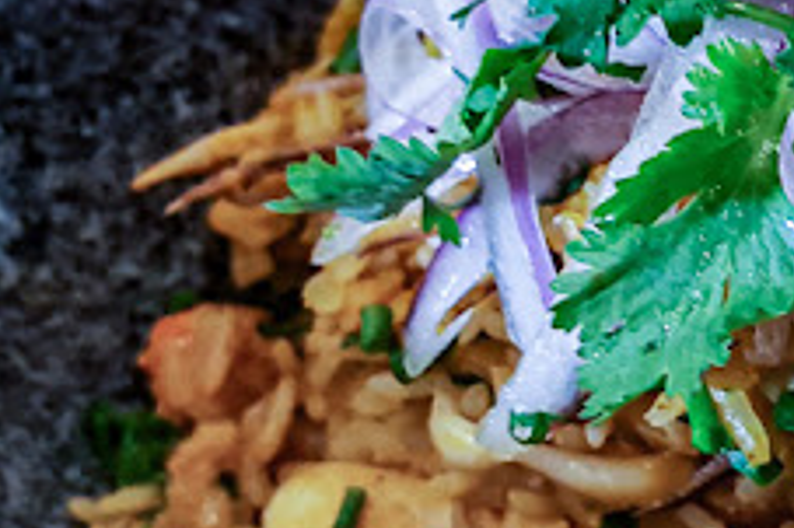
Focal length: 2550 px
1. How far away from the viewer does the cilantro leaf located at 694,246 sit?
roughly 24.2cm
